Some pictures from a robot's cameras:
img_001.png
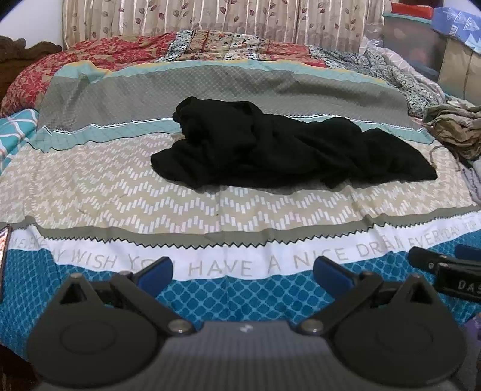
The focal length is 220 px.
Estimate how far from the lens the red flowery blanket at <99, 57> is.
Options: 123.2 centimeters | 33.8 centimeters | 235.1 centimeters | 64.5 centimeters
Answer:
64.5 centimeters
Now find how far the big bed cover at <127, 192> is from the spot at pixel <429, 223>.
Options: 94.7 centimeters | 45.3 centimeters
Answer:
45.3 centimeters
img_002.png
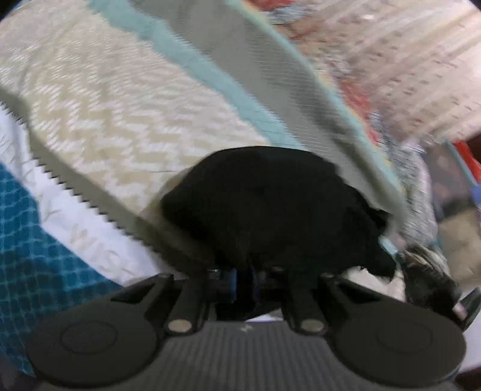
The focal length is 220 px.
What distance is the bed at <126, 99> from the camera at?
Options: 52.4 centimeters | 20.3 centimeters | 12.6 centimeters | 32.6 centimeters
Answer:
20.3 centimeters
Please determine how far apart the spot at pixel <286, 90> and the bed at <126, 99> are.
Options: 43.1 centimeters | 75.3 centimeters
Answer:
43.1 centimeters
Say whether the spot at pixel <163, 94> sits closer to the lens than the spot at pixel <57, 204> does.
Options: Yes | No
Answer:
No
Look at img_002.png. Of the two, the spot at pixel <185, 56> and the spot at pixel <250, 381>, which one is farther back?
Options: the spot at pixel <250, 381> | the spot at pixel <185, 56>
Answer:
the spot at pixel <185, 56>
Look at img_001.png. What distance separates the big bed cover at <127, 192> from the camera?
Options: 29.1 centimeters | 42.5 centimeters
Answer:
29.1 centimeters
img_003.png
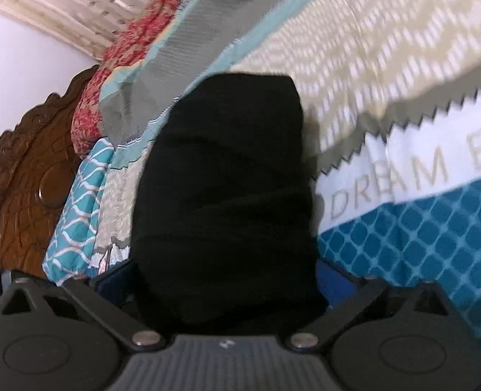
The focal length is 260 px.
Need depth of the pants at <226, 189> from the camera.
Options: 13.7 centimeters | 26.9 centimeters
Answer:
13.7 centimeters
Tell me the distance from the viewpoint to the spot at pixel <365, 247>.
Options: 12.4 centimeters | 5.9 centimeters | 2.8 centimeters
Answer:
12.4 centimeters
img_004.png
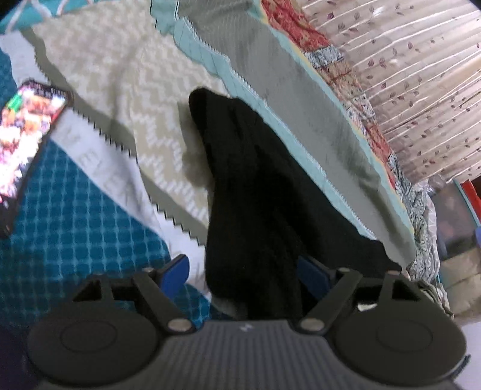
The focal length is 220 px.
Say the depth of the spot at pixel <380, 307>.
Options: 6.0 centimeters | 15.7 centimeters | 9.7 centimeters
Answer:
6.0 centimeters
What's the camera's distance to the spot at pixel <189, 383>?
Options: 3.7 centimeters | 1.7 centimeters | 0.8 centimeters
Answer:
3.7 centimeters
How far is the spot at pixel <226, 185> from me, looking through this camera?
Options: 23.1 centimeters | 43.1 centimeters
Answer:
23.1 centimeters
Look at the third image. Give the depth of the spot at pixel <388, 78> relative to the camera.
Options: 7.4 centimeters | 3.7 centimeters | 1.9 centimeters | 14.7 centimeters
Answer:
14.7 centimeters
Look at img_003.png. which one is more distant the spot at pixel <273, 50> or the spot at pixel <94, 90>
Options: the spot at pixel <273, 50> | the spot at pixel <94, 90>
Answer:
the spot at pixel <94, 90>
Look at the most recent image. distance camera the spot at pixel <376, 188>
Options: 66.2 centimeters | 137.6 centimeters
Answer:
66.2 centimeters
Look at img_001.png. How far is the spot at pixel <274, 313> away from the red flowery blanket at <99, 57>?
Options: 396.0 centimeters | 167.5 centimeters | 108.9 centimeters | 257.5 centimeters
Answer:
108.9 centimeters
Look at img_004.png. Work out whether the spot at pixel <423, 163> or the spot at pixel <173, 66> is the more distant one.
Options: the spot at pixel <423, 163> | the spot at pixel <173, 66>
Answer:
the spot at pixel <423, 163>
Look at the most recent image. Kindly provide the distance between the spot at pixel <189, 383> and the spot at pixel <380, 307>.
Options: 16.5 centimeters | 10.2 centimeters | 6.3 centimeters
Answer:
6.3 centimeters
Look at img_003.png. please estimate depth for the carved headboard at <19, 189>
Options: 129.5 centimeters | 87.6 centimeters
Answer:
87.6 centimeters
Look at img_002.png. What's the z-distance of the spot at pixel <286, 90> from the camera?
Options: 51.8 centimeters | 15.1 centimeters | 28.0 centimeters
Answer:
51.8 centimeters
